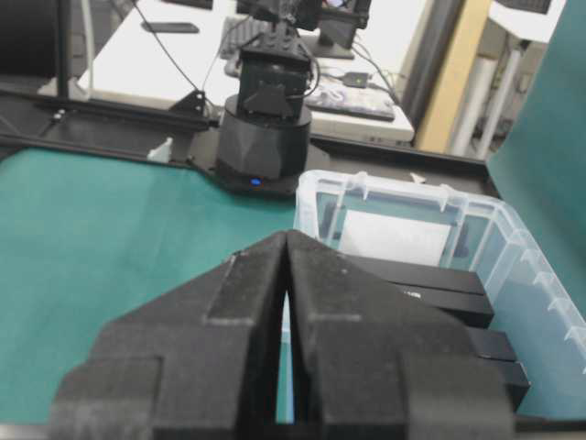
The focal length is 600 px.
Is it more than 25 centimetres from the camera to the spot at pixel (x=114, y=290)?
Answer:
yes
